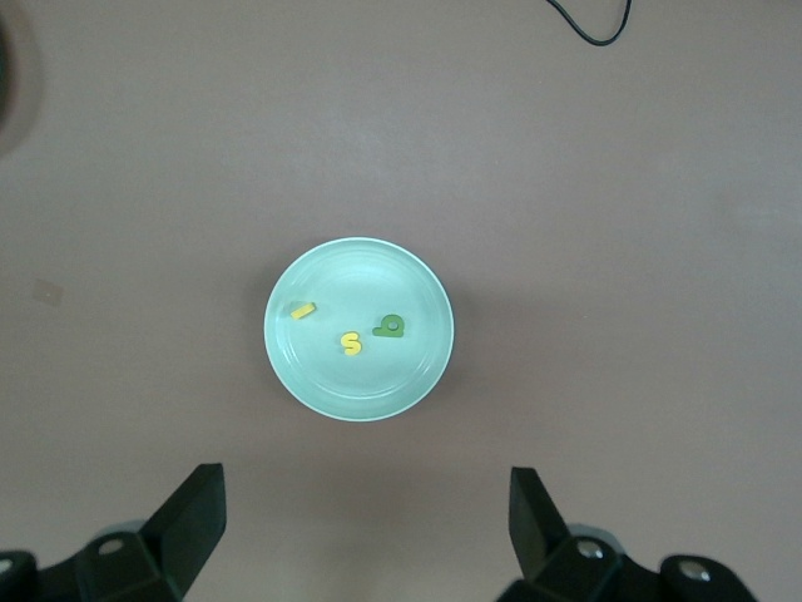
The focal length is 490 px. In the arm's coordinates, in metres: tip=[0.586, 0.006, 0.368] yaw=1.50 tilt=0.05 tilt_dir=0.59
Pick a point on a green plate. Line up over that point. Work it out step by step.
Green plate: pixel (364, 282)
Where the gripper would land: (381, 306)
Gap right in the image: about -0.018 m
Gap up in the image: about 0.027 m
Image right, in the arm's axes = (cos(yaw), sin(yaw)) = (cos(1.50), sin(1.50)) = (0.071, 0.997)
Image up, in the arm's axes = (-sin(yaw), cos(yaw)) = (-0.997, 0.071)
Move = gap right * image right + gap up * image up = -0.018 * (0.071, 0.997) + 0.027 * (-0.997, 0.071) = (-0.028, -0.016) m
Target = tip + move = (0.586, 0.006) + (-0.028, -0.016) = (0.558, -0.010) m
Length of the move = sqrt((-0.028)^2 + (-0.016)^2) = 0.032 m
Lined up before moving (within 0.02 m)? 0.032 >= 0.02, so no
